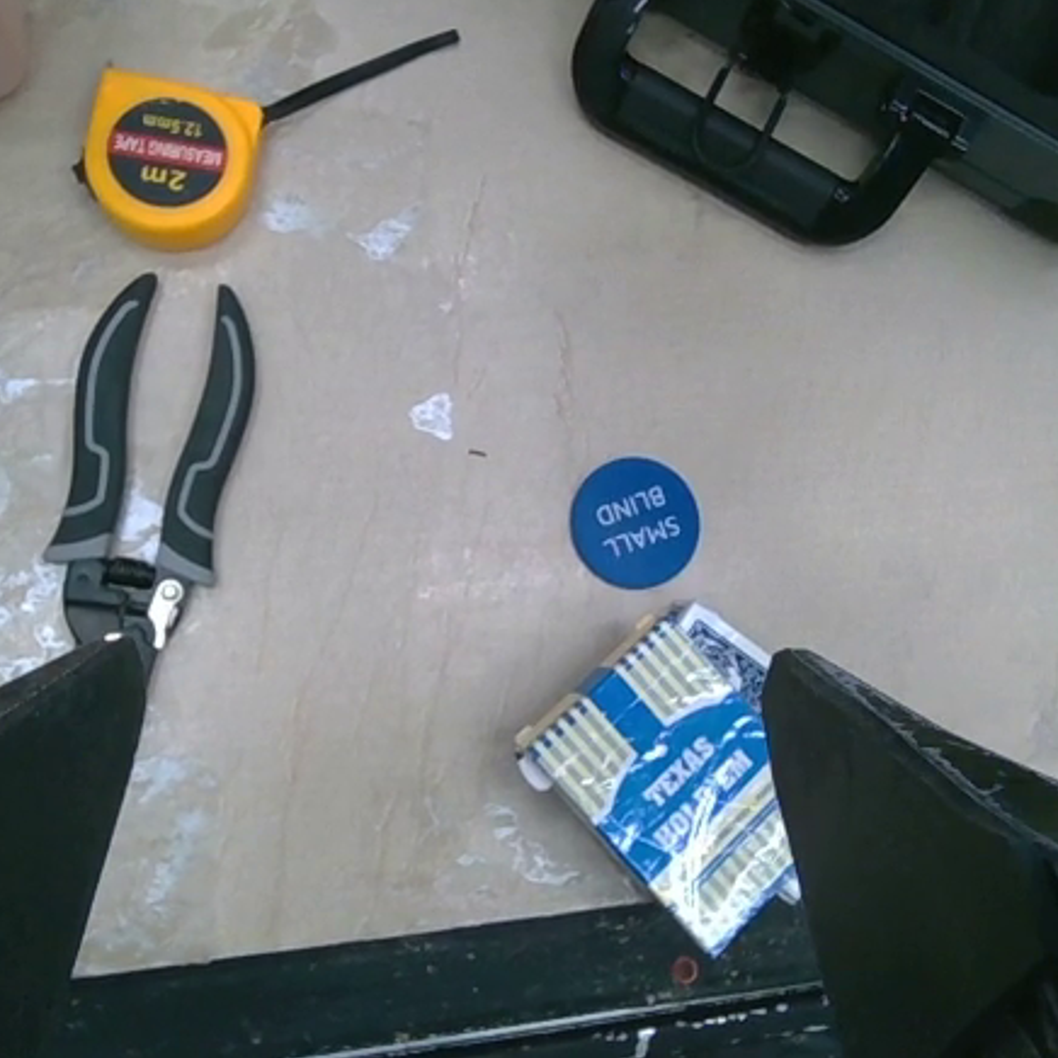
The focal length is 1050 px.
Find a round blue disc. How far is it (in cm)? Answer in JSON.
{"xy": [636, 508], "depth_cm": 39.0}
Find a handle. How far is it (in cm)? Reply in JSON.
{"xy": [86, 532], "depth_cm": 34.9}
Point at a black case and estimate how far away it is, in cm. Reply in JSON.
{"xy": [930, 13], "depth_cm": 39.5}
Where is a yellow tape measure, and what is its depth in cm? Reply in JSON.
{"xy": [171, 144], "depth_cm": 36.2}
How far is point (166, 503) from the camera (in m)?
0.354
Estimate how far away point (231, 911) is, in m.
0.350
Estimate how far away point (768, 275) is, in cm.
41.6
